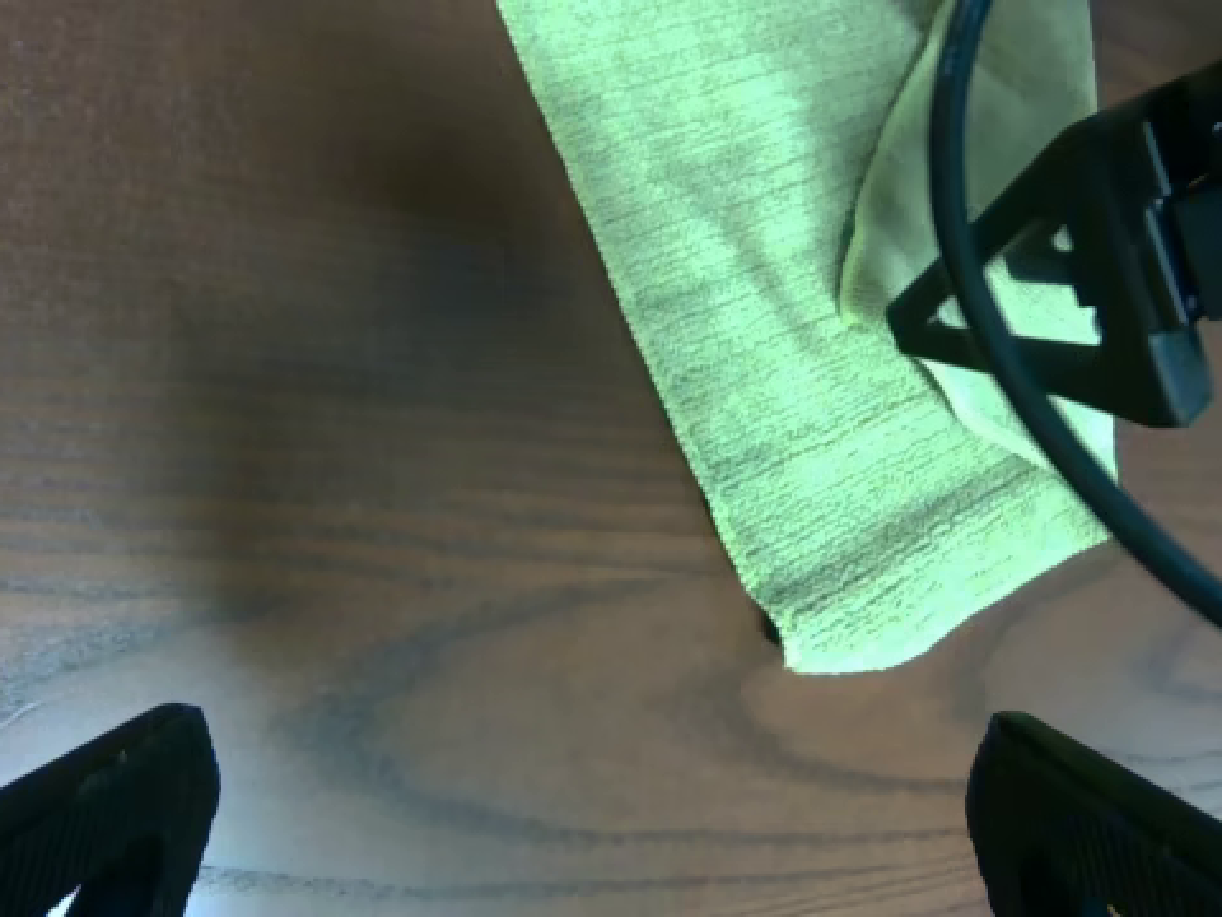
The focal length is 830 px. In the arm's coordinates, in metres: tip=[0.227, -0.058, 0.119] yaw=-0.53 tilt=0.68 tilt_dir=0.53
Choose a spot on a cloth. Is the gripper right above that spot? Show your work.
Cloth: pixel (734, 110)
Spot straight below the gripper: (395, 645)
Offset right in the picture ≈ 0.101 m
Offset up in the picture ≈ 0.168 m
Picture right, in the arm's axes = (cos(yaw), sin(yaw)) = (cos(-0.53), sin(-0.53)) = (0.863, -0.506)
Picture up, in the arm's axes = (-sin(yaw), cos(yaw)) = (0.506, 0.863)
Move = offset right · picture right + offset up · picture up = 0.101 · (0.863, -0.506) + 0.168 · (0.506, 0.863) = (0.172, 0.094) m
New position = tip + move = (0.227, -0.058) + (0.172, 0.094) = (0.399, 0.036) m
Distance to move = √(0.172² + 0.094²) = 0.196 m
Lined up (within 0.02 m)? 0.196 ≥ 0.02, so no
